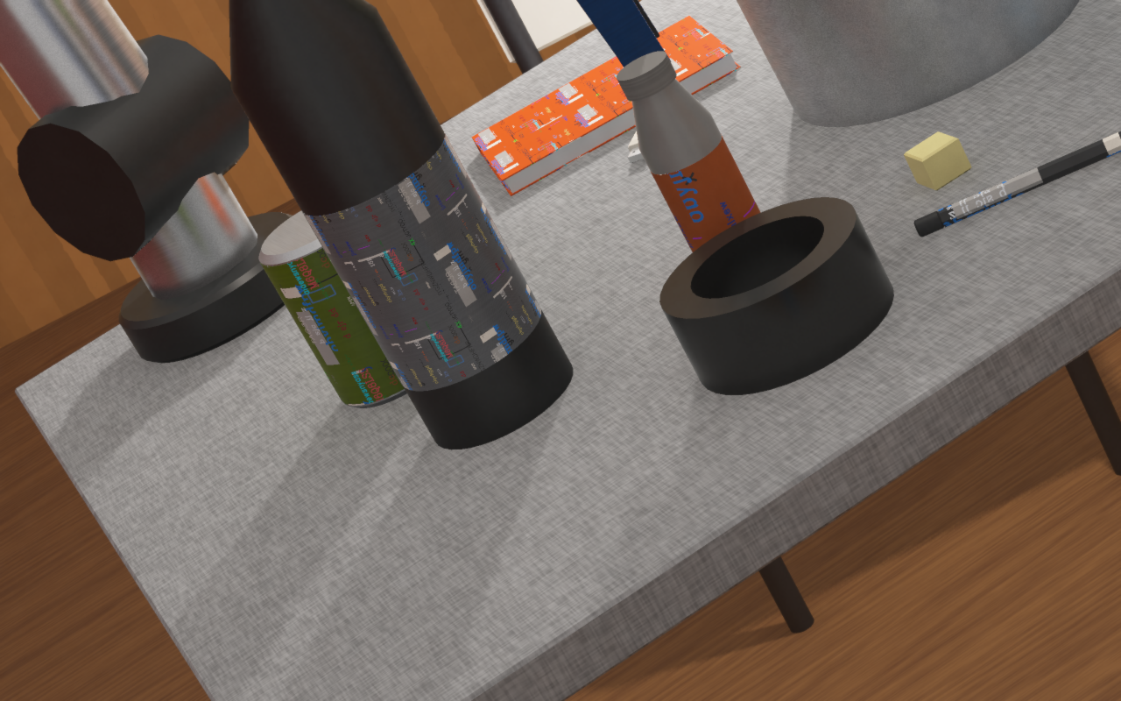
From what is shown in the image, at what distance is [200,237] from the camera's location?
1853 mm

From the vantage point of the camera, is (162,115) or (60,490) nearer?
(162,115)

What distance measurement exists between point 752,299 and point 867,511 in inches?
67.87

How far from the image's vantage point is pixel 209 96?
1.85 meters

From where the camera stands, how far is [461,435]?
150.7 cm

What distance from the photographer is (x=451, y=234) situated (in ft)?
4.80

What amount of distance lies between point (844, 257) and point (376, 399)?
1.158ft

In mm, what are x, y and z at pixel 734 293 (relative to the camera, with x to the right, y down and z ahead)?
(92, -31, 1463)

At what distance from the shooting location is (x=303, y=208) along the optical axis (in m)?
1.47

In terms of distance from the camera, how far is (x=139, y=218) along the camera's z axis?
1811 millimetres

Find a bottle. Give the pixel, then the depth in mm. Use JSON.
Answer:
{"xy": [685, 152], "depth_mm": 1478}

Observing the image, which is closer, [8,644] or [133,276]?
[8,644]

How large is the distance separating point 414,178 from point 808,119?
0.33 metres

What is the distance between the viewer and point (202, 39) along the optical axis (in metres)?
4.99

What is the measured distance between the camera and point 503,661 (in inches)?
50.41

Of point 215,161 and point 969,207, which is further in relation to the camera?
point 215,161

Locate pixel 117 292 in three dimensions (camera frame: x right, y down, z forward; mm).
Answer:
(-826, -109, 5131)

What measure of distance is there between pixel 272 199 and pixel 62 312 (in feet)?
1.49
